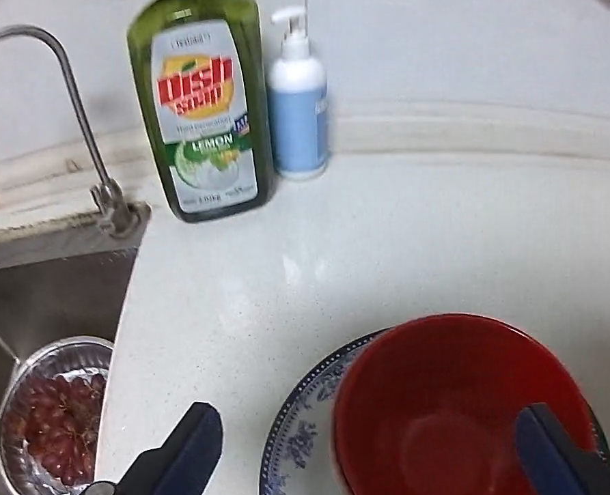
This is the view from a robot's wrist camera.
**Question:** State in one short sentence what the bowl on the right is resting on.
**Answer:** The bowl is resting on a plate with a blue-and-white pattern.

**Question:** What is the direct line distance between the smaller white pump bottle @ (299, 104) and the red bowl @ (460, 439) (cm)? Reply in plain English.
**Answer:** Best guess: 31.3 centimetres.

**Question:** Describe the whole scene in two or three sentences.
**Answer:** A kitchen counter holds a red bowl on a patterned plate, with a large green bottle of lemon dish soap and a white-and-blue pump bottle standing near the wall. On the left is a sink with a curved metal faucet and a clear container of red grapes. Two dark gripper fingers reach in from the bottom of the view.

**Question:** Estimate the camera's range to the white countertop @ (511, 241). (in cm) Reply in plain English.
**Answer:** I'd say 36.7 centimetres.

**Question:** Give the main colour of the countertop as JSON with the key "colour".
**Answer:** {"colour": "white"}

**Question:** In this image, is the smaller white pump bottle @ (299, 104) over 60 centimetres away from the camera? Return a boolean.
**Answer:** false

